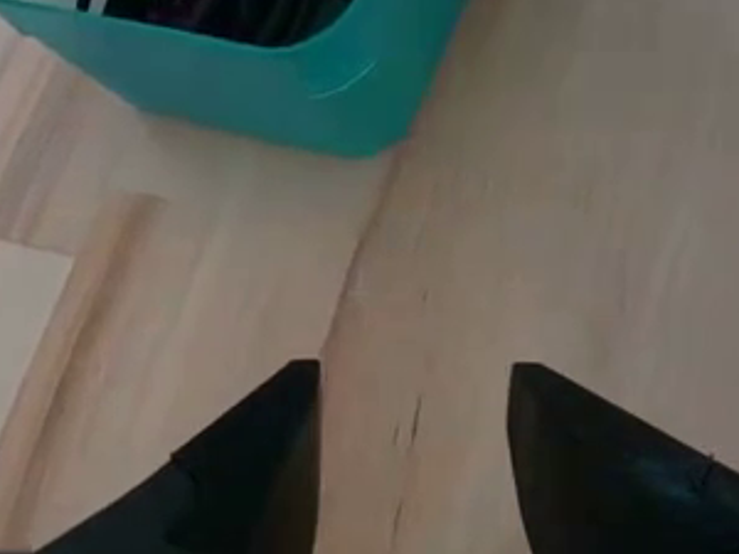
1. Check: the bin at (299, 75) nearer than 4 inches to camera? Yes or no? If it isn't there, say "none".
No
